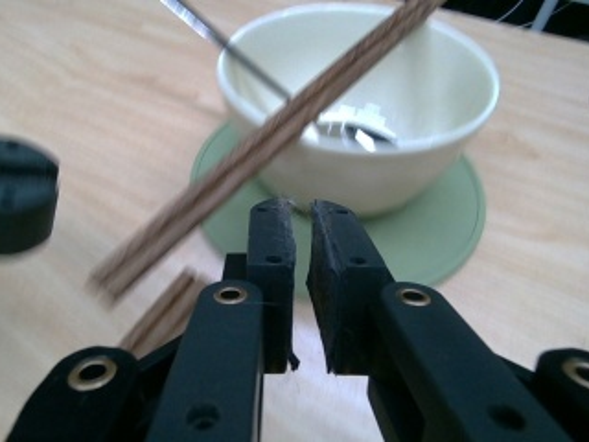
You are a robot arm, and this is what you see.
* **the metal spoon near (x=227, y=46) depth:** 7 in.
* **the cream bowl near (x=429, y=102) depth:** 8 in.
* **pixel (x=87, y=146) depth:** 10 in.
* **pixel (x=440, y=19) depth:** 15 in.
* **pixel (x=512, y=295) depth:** 7 in.
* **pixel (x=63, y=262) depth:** 7 in.
